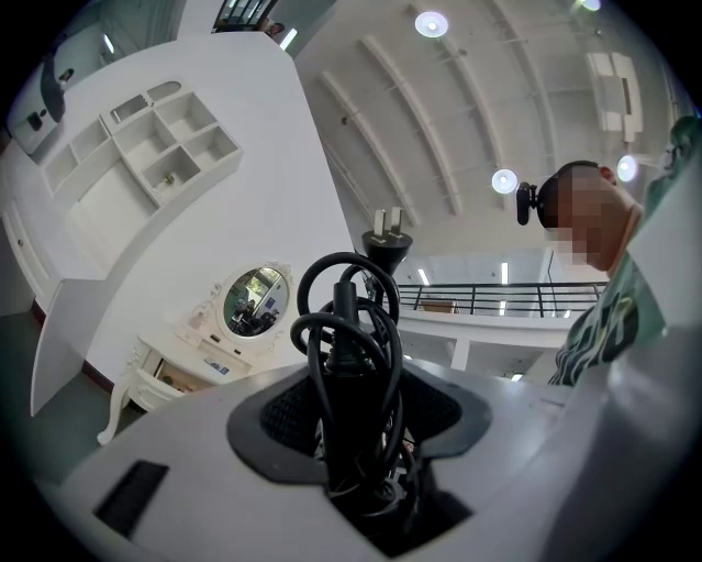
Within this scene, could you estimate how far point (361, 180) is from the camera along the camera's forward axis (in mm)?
4911

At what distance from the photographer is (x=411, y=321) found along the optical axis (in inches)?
131.37

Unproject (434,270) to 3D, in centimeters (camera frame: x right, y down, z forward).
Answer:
(299.8, -39.5, 556.4)

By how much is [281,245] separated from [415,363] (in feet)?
4.55

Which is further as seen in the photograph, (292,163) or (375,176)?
(375,176)

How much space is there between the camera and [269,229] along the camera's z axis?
122.5 centimetres

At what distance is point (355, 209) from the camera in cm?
580.1

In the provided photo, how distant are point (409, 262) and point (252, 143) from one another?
563.7cm

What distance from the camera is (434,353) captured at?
3622 mm

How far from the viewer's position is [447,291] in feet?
11.20

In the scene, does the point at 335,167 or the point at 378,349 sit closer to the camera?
the point at 378,349

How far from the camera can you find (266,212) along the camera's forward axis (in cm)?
120.1

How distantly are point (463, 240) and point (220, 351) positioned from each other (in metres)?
5.78

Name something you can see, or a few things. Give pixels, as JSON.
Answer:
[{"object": "plug", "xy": [386, 235]}]

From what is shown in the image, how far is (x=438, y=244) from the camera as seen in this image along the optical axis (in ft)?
16.09

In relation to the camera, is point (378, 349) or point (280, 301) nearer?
point (378, 349)

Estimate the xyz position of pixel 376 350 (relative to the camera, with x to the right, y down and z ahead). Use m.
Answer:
(0.015, 0.042, 0.096)

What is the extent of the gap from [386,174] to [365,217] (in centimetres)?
177.7
